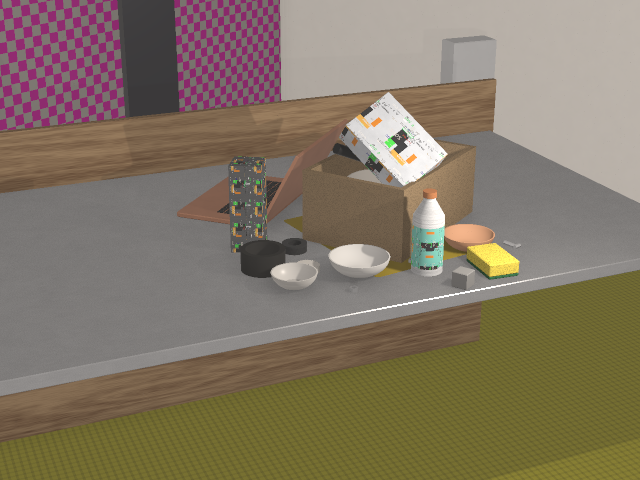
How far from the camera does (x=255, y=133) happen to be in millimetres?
2978

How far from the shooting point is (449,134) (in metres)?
3.241

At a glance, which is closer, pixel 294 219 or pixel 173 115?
pixel 294 219

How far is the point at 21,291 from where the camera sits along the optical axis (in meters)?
2.187

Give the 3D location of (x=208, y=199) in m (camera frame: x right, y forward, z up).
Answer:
(-0.283, 2.671, 0.103)

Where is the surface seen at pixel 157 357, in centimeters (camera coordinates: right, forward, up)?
(-30.1, 195.1, -21.8)

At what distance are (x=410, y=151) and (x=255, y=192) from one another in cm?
35.7

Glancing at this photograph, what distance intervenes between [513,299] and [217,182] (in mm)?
1491

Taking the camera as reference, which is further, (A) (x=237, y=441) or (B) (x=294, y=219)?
(A) (x=237, y=441)

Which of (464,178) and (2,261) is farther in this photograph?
(464,178)

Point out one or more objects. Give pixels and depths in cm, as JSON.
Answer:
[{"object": "box", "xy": [247, 200], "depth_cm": 233.1}, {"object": "bowl", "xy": [294, 275], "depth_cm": 224.3}]

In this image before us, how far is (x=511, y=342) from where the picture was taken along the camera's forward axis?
3568 millimetres

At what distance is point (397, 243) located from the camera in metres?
2.318

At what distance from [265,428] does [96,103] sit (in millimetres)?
2208

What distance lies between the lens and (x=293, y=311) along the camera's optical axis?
2.103 meters

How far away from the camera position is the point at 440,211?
2.228 metres

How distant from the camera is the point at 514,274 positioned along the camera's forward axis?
2262 mm

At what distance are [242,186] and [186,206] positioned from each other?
347 mm
